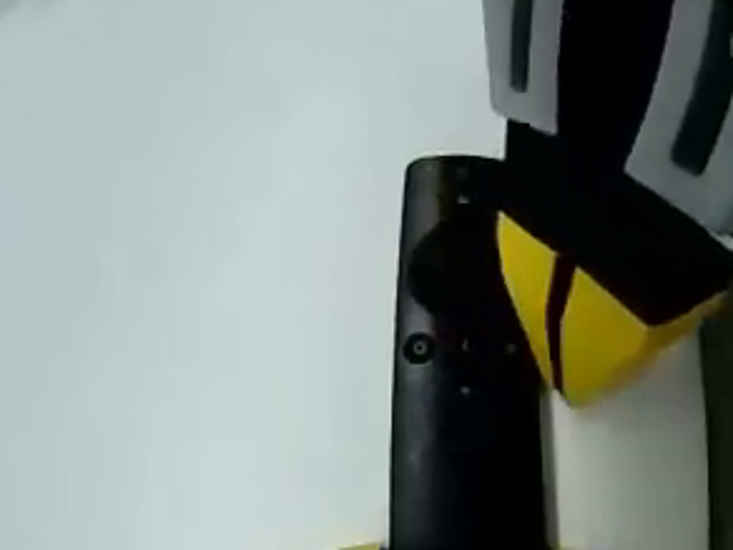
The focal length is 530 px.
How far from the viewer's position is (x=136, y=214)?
0.204 meters

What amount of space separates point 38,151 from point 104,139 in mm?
51

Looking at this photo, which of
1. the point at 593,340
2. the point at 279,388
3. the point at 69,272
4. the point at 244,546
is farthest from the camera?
the point at 69,272

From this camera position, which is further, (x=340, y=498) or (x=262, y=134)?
(x=262, y=134)

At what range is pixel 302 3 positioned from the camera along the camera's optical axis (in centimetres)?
26.4

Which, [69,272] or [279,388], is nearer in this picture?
[279,388]

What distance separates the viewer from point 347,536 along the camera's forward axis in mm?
132

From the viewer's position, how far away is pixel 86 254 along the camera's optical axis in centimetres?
20.0

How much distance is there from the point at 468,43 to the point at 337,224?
11.1 centimetres

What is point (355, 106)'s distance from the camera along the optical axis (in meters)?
0.212

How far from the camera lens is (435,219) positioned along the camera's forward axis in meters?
0.161

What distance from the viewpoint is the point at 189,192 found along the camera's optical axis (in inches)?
8.03

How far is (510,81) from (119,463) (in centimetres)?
15.9

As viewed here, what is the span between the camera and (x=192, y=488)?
145 mm

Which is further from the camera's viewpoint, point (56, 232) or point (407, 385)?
point (56, 232)

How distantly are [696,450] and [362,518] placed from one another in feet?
0.314

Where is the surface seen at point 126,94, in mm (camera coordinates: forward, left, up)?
(252, 132, 94)

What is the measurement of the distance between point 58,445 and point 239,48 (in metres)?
0.199

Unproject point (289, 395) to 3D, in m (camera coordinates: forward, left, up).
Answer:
(0.155, 0.024, -0.035)

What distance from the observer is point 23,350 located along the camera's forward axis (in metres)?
0.183

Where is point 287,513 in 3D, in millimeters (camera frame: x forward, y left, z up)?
(137, 24, -66)

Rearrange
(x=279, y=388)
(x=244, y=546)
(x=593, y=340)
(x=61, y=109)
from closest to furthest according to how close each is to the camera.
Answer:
(x=593, y=340)
(x=244, y=546)
(x=279, y=388)
(x=61, y=109)

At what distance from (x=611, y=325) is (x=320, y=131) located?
0.146m
